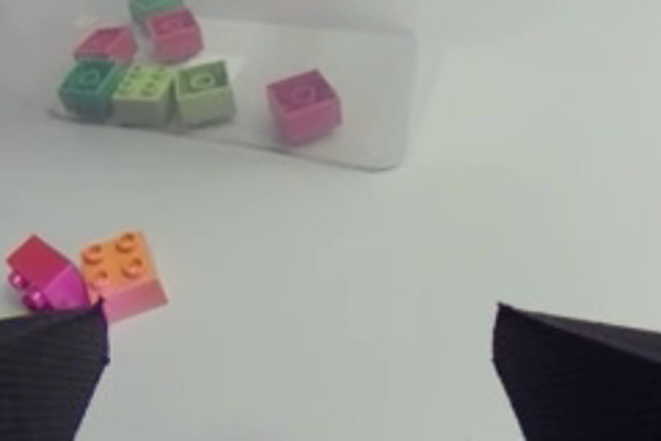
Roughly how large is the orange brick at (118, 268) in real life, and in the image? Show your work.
True span ≈ 3.5 cm
Opposite edges: (109, 241), (135, 314)
Span in the image = √((135 − 109)² + (314 − 241)²) = 77 px
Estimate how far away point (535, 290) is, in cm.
25.8
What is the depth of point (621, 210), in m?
0.285
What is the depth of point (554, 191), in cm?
29.9
